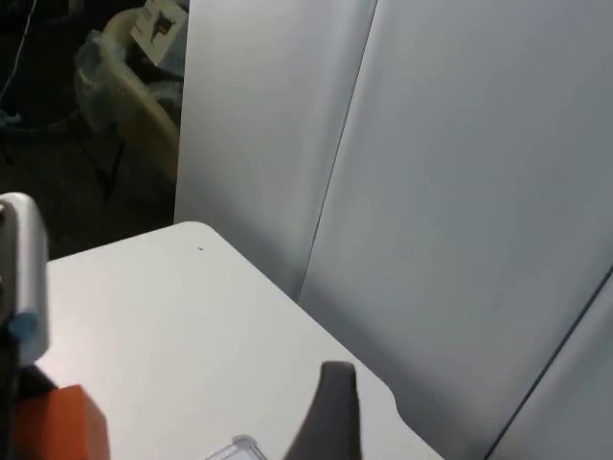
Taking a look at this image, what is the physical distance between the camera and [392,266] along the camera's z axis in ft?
2.76

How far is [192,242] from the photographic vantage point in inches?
40.71

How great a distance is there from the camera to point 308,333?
2.992 ft

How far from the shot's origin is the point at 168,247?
1006 mm

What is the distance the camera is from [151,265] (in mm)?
960

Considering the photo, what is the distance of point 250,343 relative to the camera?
2.842 feet

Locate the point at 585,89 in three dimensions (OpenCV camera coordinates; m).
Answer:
(0.276, -0.155, 0.581)

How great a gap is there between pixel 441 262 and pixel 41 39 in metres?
3.13

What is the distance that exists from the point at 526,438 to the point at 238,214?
0.61m

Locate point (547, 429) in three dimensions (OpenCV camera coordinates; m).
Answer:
(0.297, 0.226, 0.725)

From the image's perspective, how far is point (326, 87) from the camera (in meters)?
0.84

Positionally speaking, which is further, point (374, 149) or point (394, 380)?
point (394, 380)

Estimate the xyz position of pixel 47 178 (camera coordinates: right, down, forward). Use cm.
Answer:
(-110.6, -29.1, 252.5)

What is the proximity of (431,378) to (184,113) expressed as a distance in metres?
0.68

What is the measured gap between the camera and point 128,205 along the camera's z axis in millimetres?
2488

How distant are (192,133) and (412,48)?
1.814 ft

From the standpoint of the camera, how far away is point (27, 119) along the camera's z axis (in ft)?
9.40

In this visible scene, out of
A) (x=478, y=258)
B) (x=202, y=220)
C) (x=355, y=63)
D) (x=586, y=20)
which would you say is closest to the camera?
(x=586, y=20)

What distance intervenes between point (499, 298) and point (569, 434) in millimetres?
179

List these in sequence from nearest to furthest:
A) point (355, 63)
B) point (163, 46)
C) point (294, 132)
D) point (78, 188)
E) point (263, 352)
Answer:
point (355, 63), point (263, 352), point (294, 132), point (163, 46), point (78, 188)

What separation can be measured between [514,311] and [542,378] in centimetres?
8.6

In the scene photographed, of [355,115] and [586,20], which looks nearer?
[586,20]

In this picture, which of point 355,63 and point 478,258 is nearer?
point 478,258
